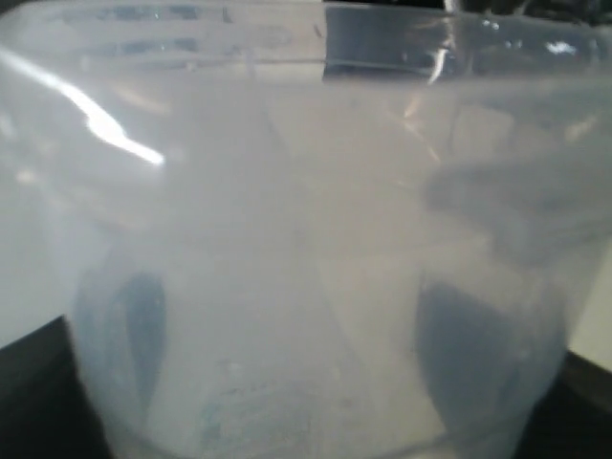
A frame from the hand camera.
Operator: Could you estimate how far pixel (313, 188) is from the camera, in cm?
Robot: approx. 25.0 centimeters
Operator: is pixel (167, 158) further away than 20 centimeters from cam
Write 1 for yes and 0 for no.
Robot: 1
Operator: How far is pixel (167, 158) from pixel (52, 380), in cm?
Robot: approx. 20.0 centimeters
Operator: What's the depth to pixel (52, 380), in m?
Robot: approx. 0.068 meters
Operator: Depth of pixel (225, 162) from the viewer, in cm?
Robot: approx. 25.9 centimeters
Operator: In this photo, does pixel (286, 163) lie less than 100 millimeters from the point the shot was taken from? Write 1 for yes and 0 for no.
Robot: 0
